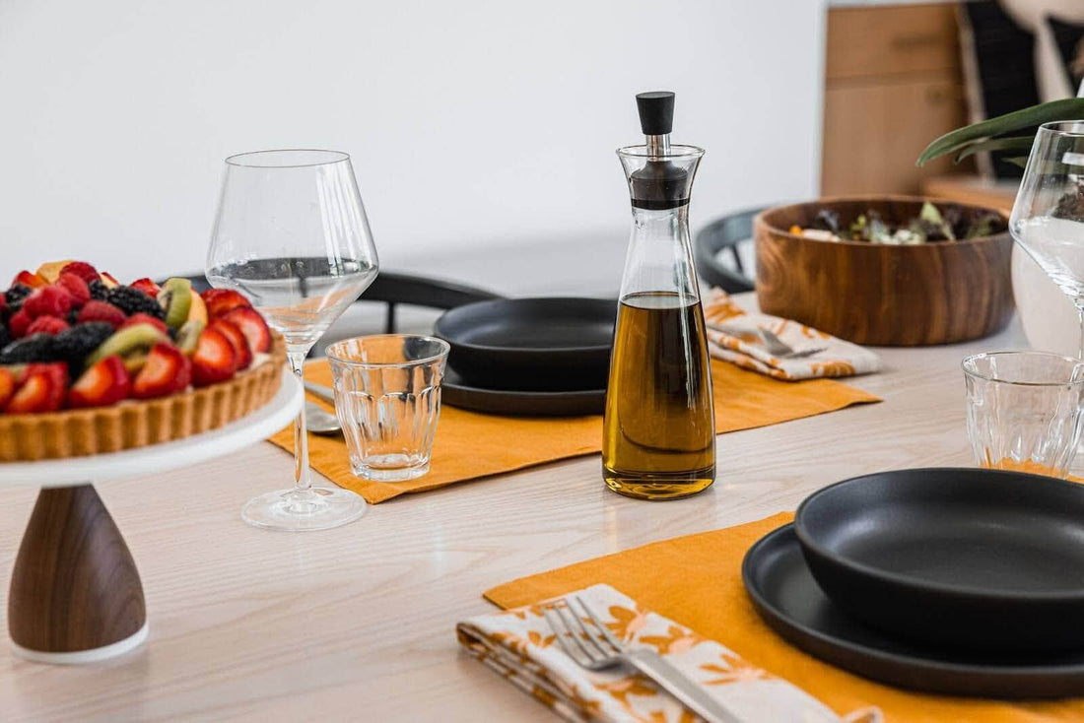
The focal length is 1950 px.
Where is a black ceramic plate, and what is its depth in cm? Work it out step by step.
Position in the image: (531, 344)
Opposite edges: (436, 333), (611, 344)
Apparent size = √((611 - 436)² + (344 - 333)²) = 175 px
Actual size ≈ 14.7 cm
Distance from the camera = focal length × actual size / apparent size = 1950 × 14.7 / 175 = 163.8 cm
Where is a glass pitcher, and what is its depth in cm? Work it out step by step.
Position in the image: (658, 330)
Opposite edges: (658, 93), (658, 498)
Apparent size = 498 - 93 = 405 px
Actual size ≈ 27.5 cm
Distance from the camera = focal length × actual size / apparent size = 1950 × 27.5 / 405 = 132.4 cm
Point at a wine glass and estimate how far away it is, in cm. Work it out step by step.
Position in the image: (295, 287)
Opposite edges: (289, 153), (307, 527)
Apparent size = √((307 - 289)² + (527 - 153)²) = 374 px
Actual size ≈ 24.8 cm
Distance from the camera = focal length × actual size / apparent size = 1950 × 24.8 / 374 = 129.3 cm
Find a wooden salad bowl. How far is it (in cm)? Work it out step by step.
Position in the image: (884, 277)
Opposite edges: (758, 261), (1011, 294)
Apparent size = √((1011 - 758)² + (294 - 261)²) = 255 px
Actual size ≈ 22.0 cm
Distance from the camera = focal length × actual size / apparent size = 1950 × 22.0 / 255 = 168.2 cm
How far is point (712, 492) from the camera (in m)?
1.34
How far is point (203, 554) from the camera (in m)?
1.27
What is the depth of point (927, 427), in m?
1.47
